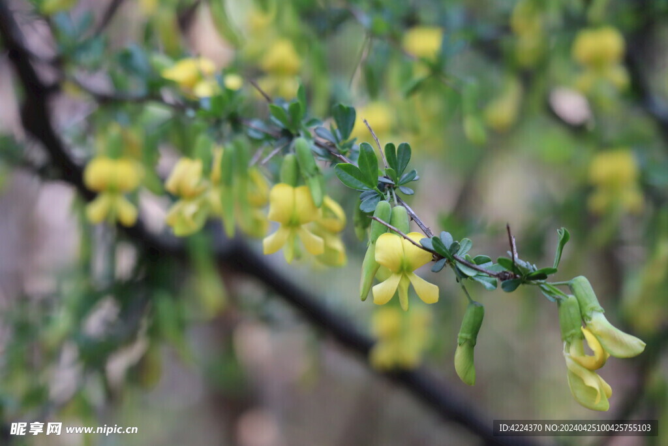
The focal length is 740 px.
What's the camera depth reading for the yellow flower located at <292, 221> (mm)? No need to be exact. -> 245
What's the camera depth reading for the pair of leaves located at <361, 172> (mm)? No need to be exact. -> 208
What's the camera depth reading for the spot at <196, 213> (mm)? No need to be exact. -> 289
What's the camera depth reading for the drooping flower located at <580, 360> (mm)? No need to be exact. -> 204
